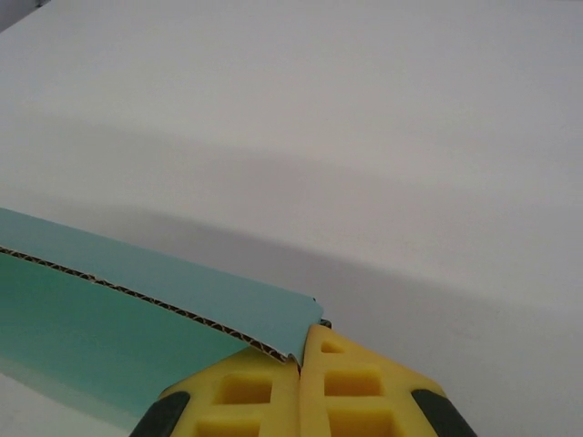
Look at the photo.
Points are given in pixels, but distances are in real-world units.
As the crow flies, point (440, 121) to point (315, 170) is 11.7 cm.
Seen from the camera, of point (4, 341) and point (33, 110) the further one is point (33, 110).
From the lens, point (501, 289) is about 20.5 cm away.
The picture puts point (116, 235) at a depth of 25.3 cm.
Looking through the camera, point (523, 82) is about 31.8 cm away.
